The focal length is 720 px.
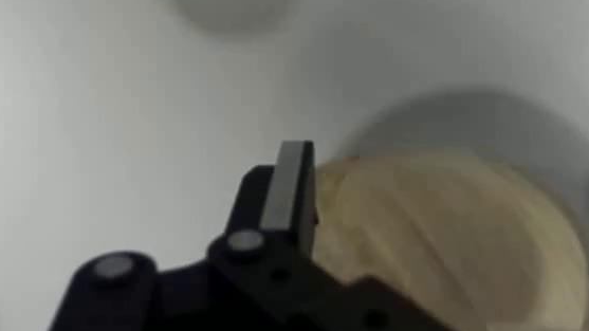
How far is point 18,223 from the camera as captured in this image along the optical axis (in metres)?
0.56

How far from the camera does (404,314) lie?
9.2cm

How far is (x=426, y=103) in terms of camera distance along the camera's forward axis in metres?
0.45

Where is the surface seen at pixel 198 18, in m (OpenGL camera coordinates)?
(-0.059, 0.091, -0.447)

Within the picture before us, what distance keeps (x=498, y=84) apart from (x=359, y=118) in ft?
0.30

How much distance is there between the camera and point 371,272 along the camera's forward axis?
52.4 cm

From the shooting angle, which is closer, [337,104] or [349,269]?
[337,104]

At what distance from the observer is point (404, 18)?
0.42 meters

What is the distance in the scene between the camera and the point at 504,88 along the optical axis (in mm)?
436

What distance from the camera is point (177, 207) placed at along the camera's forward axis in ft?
1.73

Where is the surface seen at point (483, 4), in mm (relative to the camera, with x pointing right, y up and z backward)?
(111, 94, -410)

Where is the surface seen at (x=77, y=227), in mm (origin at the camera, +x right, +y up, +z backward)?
(-155, -43, -553)

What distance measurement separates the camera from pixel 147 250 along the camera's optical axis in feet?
1.82

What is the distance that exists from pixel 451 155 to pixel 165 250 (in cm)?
22.2

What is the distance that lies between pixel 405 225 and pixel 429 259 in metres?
0.03

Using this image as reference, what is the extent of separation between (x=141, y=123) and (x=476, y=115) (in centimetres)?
22.1

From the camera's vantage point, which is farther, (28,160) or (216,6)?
(28,160)

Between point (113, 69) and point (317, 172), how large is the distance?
0.15 metres

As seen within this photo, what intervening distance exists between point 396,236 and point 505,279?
3.31 inches

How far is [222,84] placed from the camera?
0.47 meters

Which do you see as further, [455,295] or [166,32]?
[455,295]
